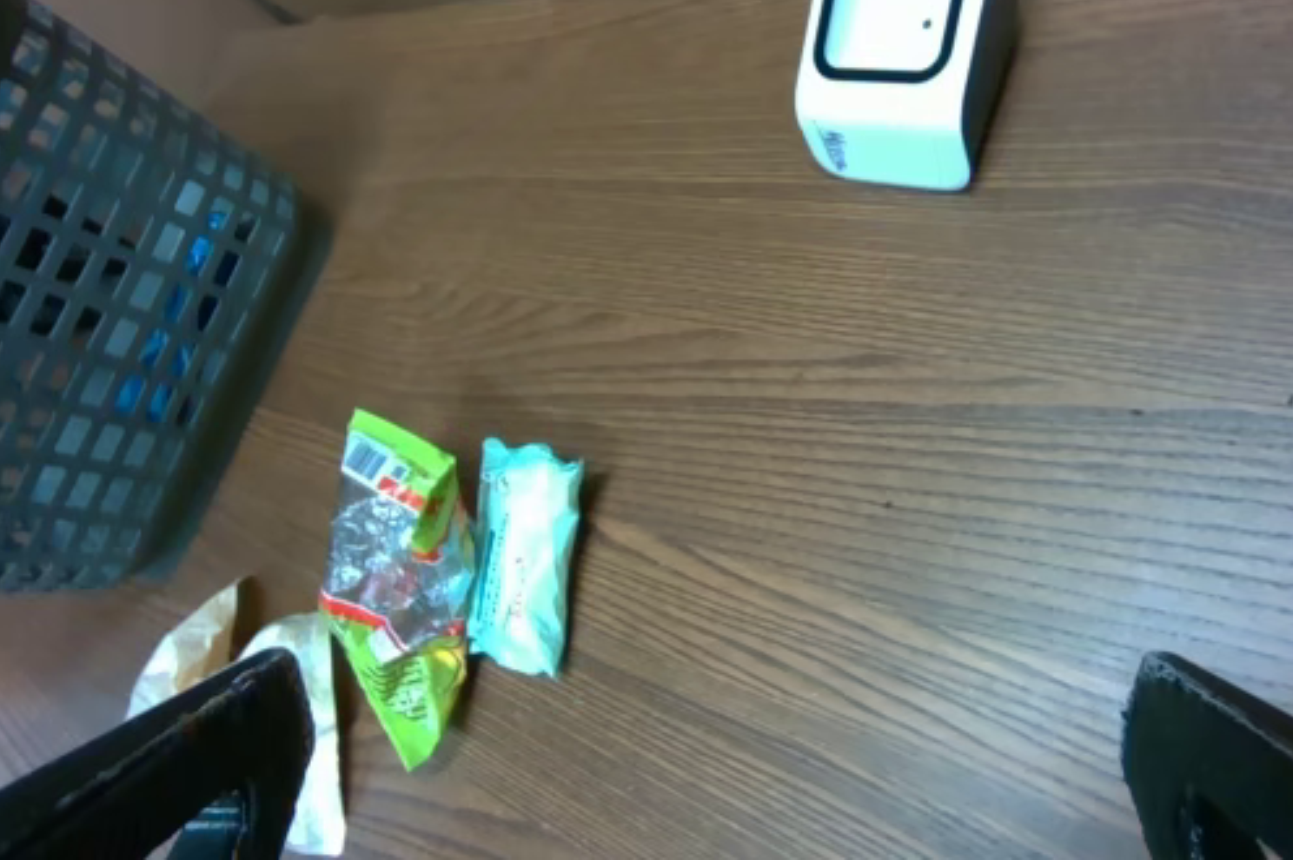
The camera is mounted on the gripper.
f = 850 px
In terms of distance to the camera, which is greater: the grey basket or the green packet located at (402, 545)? The grey basket
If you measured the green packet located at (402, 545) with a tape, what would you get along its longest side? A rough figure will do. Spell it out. Seventeen centimetres
